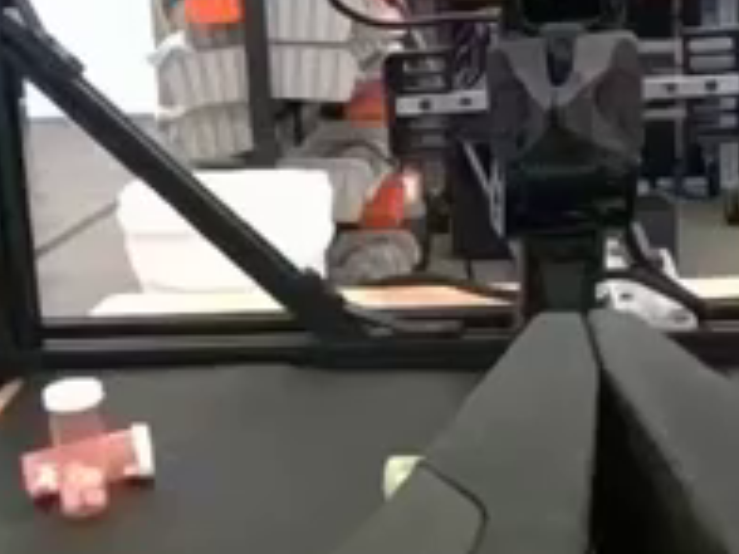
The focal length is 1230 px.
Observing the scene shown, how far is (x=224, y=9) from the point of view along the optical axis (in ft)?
9.210

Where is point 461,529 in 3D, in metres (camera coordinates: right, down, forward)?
(0.005, 0.013, 0.067)

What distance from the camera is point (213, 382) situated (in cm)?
77.3

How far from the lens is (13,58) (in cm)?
76.1

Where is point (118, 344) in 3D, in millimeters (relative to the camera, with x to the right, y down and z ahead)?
(-162, 42, 819)

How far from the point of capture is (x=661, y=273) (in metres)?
0.790

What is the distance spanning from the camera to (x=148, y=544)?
58.2 cm

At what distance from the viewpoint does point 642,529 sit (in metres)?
0.084

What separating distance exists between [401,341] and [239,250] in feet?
0.383

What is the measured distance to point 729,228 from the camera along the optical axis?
427.3 cm

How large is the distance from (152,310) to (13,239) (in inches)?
4.64

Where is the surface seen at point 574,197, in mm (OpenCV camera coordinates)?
(127, -49, 739)

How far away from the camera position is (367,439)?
2.214 ft

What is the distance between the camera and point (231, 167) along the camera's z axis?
2914mm
